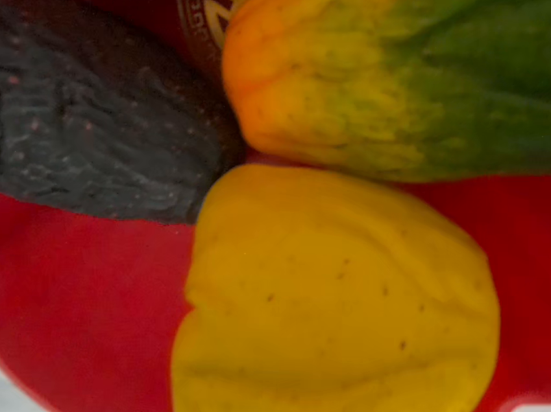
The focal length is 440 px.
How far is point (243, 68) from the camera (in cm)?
10.3
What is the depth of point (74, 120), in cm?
10.1
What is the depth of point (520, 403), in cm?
10.8
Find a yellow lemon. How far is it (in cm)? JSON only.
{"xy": [333, 326], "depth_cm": 7.7}
